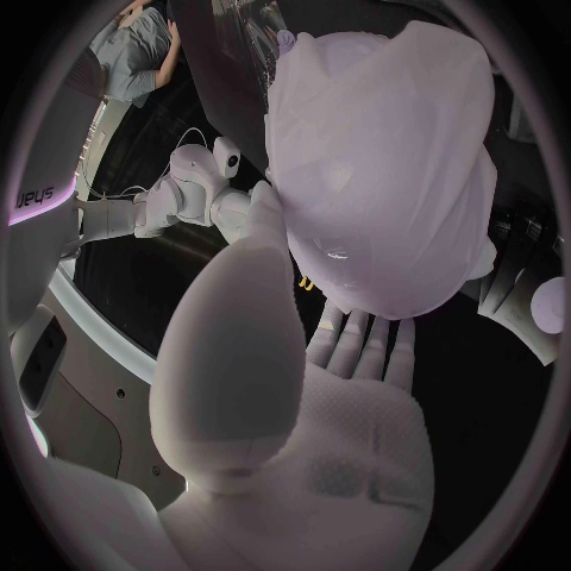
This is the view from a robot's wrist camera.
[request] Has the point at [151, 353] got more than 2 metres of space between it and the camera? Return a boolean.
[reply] False
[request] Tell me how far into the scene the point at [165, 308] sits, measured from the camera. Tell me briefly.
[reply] The camera is separated from the point at [165, 308] by 1.085 metres.
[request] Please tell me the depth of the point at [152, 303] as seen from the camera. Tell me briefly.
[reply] The range from the camera to the point at [152, 303] is 1.033 metres.
